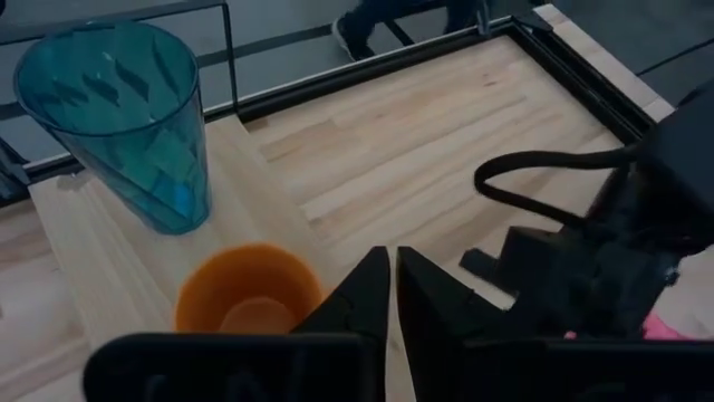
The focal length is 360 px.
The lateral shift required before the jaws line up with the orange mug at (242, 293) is 105 mm to the left.
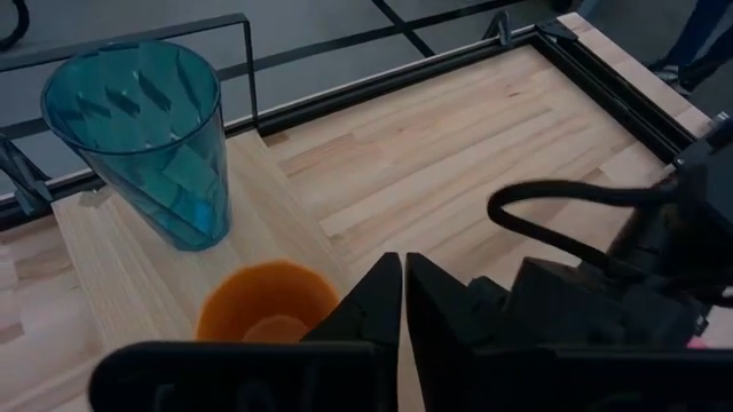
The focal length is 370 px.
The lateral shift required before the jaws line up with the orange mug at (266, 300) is 89 mm to the left.
